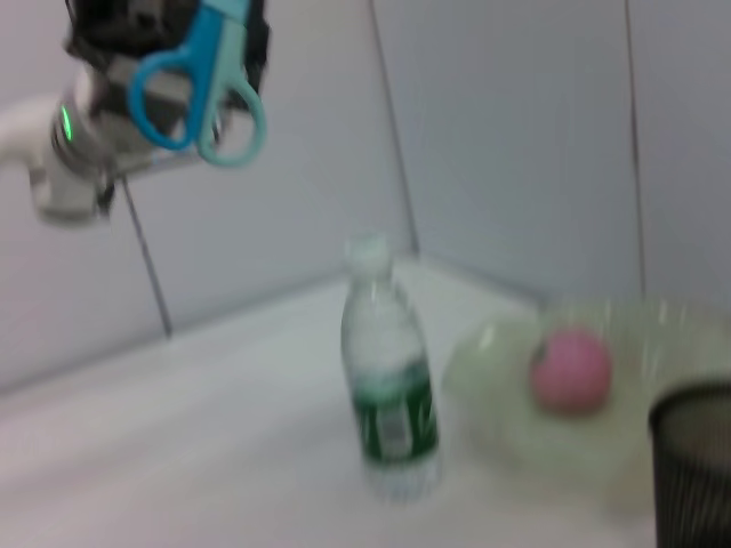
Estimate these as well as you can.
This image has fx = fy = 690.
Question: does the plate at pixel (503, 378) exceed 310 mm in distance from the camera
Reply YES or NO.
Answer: YES

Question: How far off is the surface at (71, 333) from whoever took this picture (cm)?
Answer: Looks like 85.8 cm.

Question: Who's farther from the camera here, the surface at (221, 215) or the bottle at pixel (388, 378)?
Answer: The surface at (221, 215) is the more distant one.

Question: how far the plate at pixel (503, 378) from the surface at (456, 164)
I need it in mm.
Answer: Somewhere around 337 mm.

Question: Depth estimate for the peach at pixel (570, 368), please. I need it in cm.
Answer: Maybe 53.4 cm.

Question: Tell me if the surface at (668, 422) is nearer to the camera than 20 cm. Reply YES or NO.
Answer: NO

